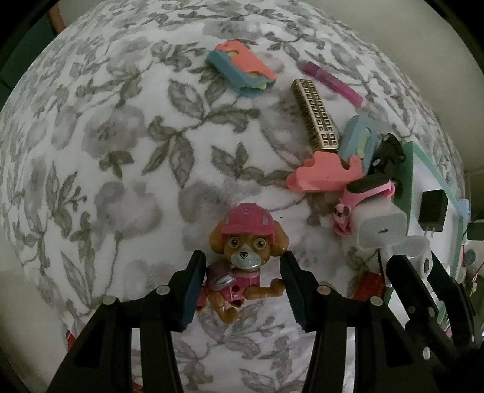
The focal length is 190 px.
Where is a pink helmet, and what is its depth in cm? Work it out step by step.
Pixel: (247, 217)
Edge pixels: (224, 220), (273, 224)
Size in pixels = √((273 - 224)² + (224 - 220)²) = 49 px
Physical size ≈ 2.8 cm
Depth = focal length × physical size / size in pixels = 190 × 2.8 / 49 = 10.9 cm
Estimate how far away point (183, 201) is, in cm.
13.4
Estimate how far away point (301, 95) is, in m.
0.146
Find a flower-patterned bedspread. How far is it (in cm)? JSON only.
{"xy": [128, 147], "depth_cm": 13.0}
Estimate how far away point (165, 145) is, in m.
0.135
